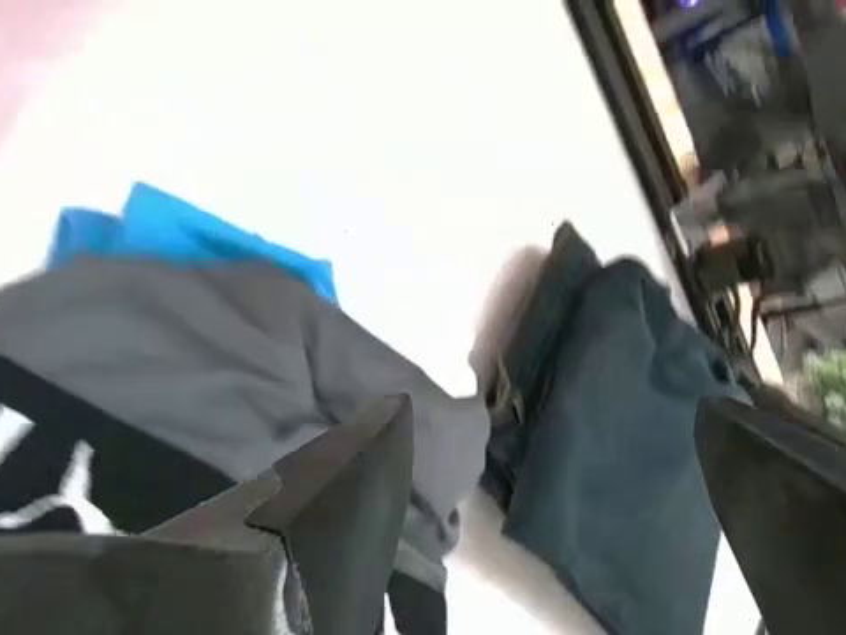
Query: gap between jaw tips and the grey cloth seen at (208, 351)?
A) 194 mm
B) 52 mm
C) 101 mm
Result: A
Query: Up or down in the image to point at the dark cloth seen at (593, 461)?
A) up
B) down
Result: B
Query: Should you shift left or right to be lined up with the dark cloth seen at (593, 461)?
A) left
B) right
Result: B
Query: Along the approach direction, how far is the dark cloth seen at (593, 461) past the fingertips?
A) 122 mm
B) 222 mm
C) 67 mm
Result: B
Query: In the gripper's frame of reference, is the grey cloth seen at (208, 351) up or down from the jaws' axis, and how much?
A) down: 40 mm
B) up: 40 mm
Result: A
